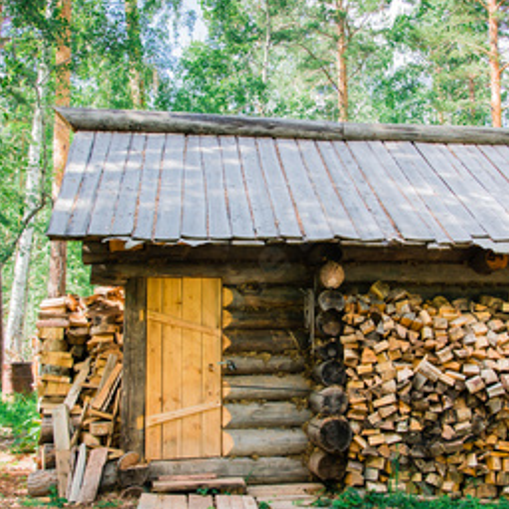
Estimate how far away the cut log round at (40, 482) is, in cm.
593.6
